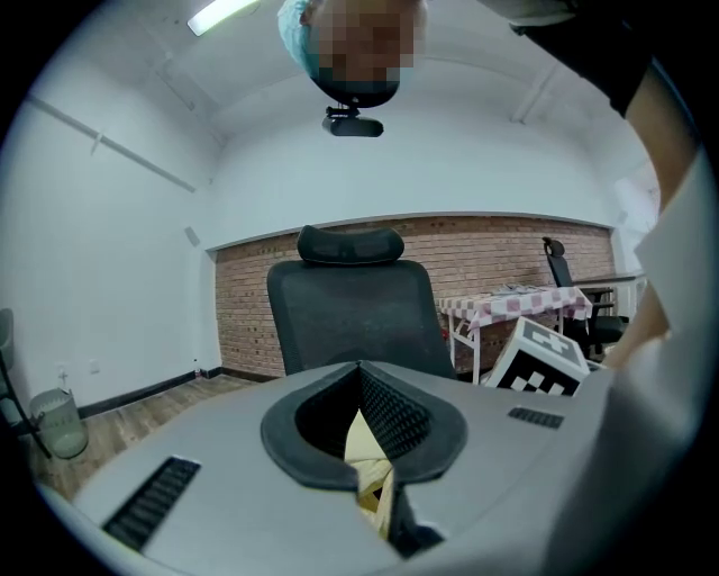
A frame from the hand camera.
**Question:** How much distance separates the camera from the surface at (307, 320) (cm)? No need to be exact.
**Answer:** 39

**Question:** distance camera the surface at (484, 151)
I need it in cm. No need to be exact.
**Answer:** 110

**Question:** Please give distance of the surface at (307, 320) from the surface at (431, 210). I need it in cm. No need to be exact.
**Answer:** 120

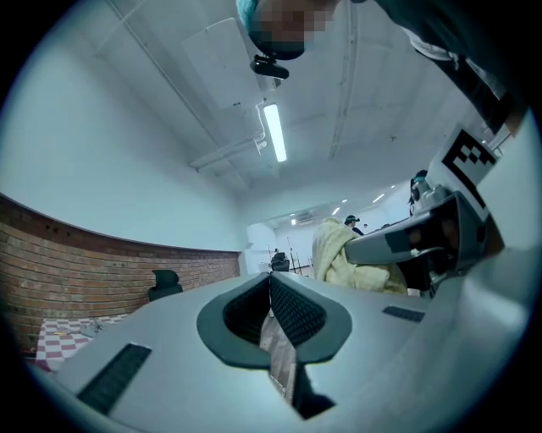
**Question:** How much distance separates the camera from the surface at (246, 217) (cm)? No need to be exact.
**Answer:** 326

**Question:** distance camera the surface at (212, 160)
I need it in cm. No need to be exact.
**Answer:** 183

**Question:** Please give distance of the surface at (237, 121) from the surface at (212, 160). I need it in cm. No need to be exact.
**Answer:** 77

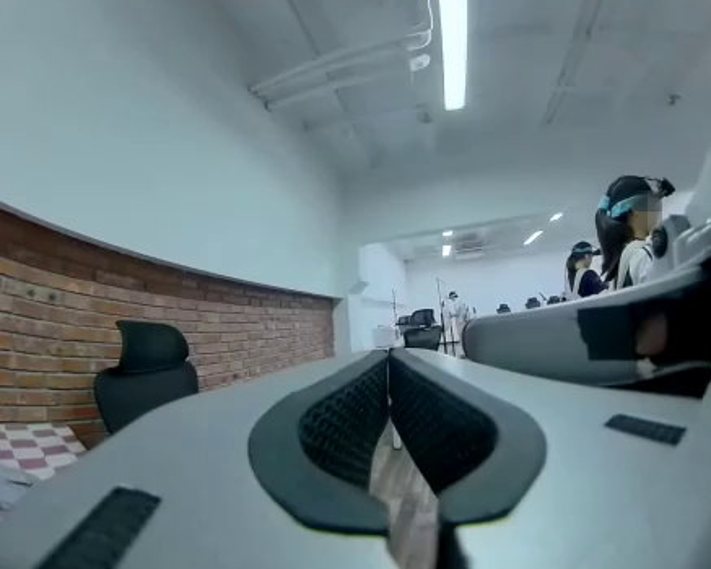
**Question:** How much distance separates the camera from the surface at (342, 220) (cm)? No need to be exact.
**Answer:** 294

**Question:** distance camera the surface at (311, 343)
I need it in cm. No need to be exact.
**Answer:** 234

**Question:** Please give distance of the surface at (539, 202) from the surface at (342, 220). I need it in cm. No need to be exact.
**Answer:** 237

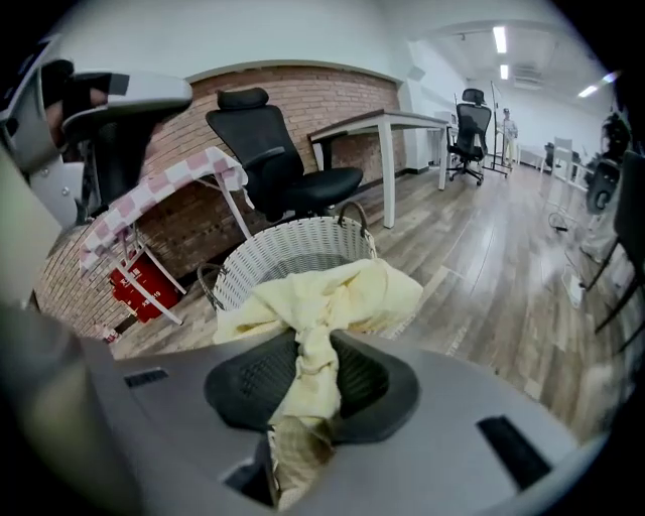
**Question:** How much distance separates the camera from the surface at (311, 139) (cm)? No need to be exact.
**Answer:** 110

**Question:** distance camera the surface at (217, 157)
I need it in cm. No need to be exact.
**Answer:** 47

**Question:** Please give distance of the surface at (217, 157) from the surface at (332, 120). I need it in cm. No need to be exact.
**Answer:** 125

